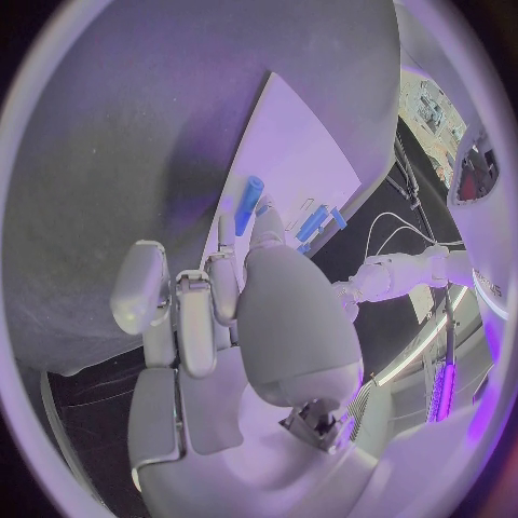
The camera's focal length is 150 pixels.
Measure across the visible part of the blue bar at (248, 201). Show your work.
Physical span: about 4.8 cm
Edge pixels: (237, 234), (257, 178)
Apparent span = sqrt((257 - 237)^2 + (234 - 178)^2) = 59 px
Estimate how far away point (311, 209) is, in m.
0.20
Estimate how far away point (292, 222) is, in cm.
20.7
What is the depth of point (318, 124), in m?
0.10
